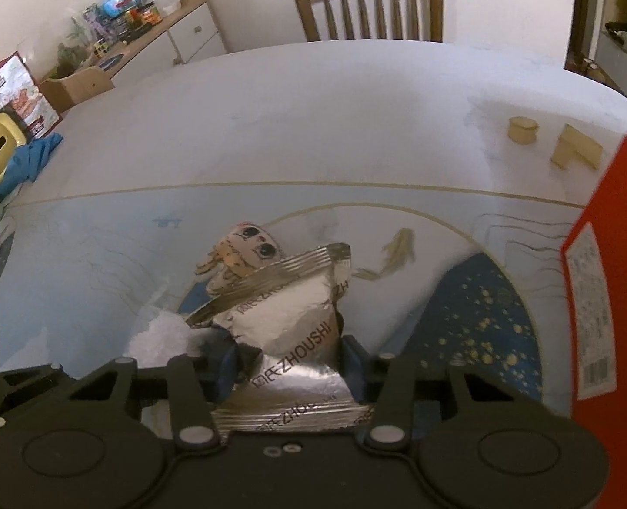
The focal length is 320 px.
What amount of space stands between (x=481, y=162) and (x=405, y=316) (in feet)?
0.50

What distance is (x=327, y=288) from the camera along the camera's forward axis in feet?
0.47

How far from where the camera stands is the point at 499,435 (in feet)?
0.17

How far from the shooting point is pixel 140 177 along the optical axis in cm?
31.6

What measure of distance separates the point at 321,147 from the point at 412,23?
89.4 centimetres

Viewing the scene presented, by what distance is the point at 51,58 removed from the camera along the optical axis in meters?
0.56

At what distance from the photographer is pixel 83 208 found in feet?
1.03

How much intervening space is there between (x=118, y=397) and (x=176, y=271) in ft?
0.61

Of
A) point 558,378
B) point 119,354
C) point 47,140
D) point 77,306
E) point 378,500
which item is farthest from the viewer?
point 47,140

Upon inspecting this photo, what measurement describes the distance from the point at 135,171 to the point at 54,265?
0.14 metres

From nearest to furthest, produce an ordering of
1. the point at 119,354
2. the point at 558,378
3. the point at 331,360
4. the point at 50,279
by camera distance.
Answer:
1. the point at 331,360
2. the point at 558,378
3. the point at 119,354
4. the point at 50,279

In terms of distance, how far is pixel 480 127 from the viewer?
0.864 ft

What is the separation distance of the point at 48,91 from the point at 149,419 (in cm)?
84.0

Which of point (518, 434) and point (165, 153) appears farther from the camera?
point (165, 153)

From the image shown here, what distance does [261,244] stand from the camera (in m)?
0.20

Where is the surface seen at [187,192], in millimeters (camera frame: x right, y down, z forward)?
(-117, -59, 283)

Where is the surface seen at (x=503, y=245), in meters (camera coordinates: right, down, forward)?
(0.133, -0.007, 0.199)

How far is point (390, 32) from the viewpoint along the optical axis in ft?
2.89

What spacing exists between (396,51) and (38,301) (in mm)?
533

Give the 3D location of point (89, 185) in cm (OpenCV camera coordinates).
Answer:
(-28.5, -9.3, 33.9)

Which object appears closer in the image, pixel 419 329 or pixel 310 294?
pixel 310 294

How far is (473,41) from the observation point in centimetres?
85.2
